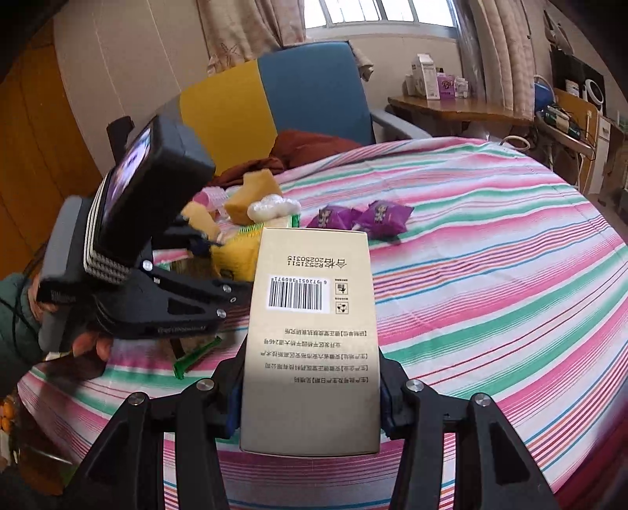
[request] How far does the point at column 455, row 426 sit from the tan box at column 309, row 325, in centimeters? Return JSON.
[reply] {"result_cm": 6.9}
[request] quick check: the point at column 202, row 310 or the tan box at column 309, row 325 closer to cam? Return JSON.
[reply] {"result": "tan box at column 309, row 325"}
[request] Quick one: depth of the point at column 455, row 426, in centimeters? Return JSON.
[reply] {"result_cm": 6.1}
[request] I'd like to know the distance between the point at column 326, row 347 and the point at column 252, row 365. Report lengths in centimeters. Return JSON.
[reply] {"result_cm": 2.9}
[request] What depth does the camera see the point at column 326, row 347 at, in centimeters? Return JSON.
[reply] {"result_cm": 8.9}
